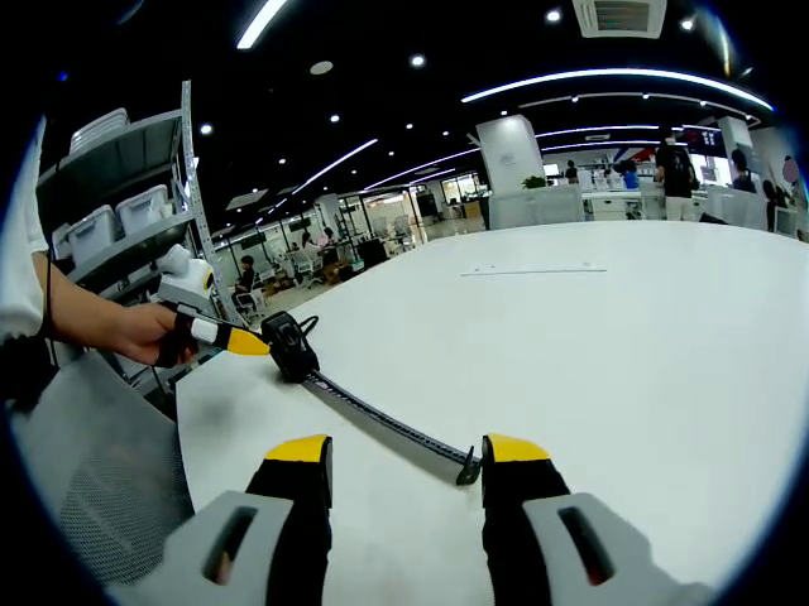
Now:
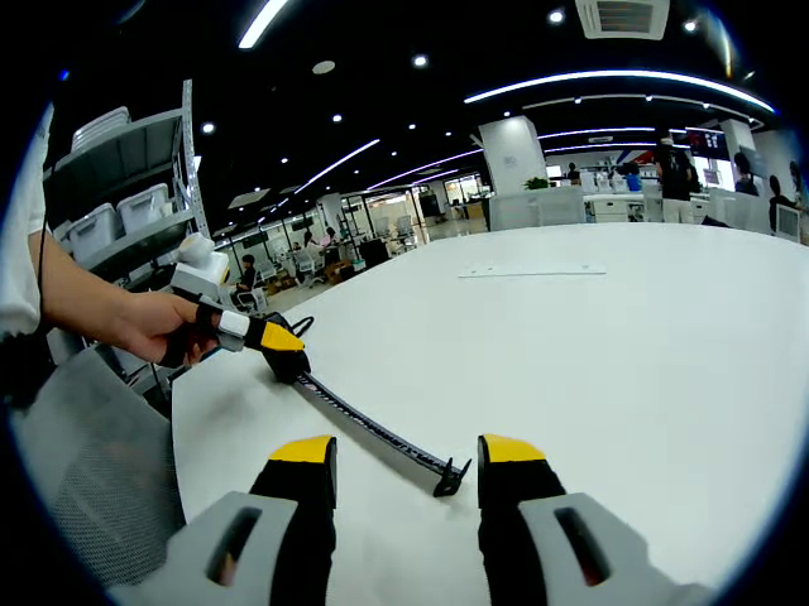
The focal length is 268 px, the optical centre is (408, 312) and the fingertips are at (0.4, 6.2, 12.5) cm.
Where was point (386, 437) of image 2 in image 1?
[403, 430]
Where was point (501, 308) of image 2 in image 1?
[504, 305]
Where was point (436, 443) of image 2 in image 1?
[452, 435]
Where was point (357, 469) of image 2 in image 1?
[372, 462]
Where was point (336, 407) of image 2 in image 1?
[350, 403]
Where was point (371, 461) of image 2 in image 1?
[387, 454]
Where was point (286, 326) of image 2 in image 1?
[294, 324]
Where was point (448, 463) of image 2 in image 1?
[469, 453]
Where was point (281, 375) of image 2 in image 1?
[290, 374]
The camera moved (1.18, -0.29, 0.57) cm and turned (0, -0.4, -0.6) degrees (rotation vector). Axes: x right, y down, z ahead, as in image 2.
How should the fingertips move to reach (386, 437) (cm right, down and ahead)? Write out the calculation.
In image 1: (403, 430)
Lens distortion: small
Corrected for the turn = (403, 430) rotated by (0, 0.4, 0.6) degrees = (404, 430)
Shift in x = 404 - 386 = 18 px
Pixels from centre = 404 - 408 = -4 px
Depth = (focal length · move right - pixels from centre · move ahead) / shift = (268 · 1.18 - (-4) · 0.57) / 18 = (316.24 - (-2.28)) / 18 = 318.52 / 18 = 17.7 cm
Right of the camera ≈ -1.6 cm
Down from the camera ≈ 9.0 cm
From the fingertips = (right, down, depth) - fingertips = (-1.6, 9.0, 17.7) - (0.4, 6.2, 12.5) = (-2.0, 2.8, 5.2) cm
Would closing now pinch that exact spot? no
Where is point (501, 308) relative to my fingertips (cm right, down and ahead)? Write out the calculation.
In image 1: (504, 305)
Lens distortion: small
Corrected for the turn = (504, 305) rotated by (0, 0.4, 0.6) degrees = (506, 306)
Shift in x = 506 - 501 = 5 px, too small to triangulate
Depth ≈ 35.2 cm
Right of the camera ≈ 12.7 cm
Down from the camera ≈ -0.5 cm
From the fingertips = (right, down, depth) - fingertips = (12.7, -0.5, 35.2) - (0.4, 6.2, 12.5) = (12.3, -6.7, 22.7) cm
Would closing now pinch that exact spot? no
